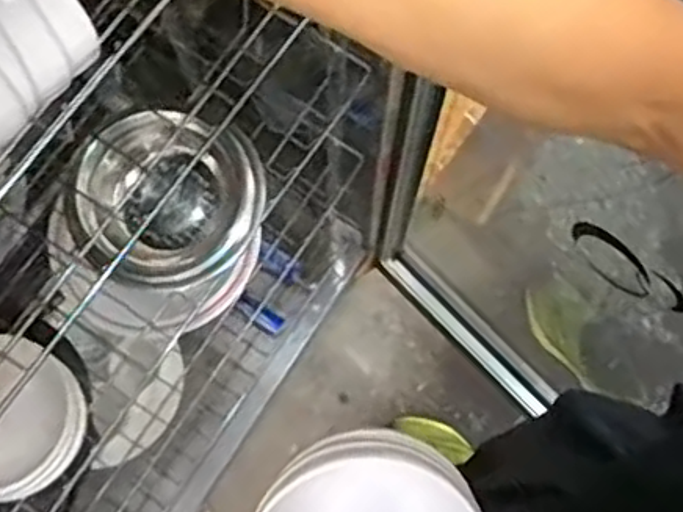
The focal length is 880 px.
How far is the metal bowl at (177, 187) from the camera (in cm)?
78.4
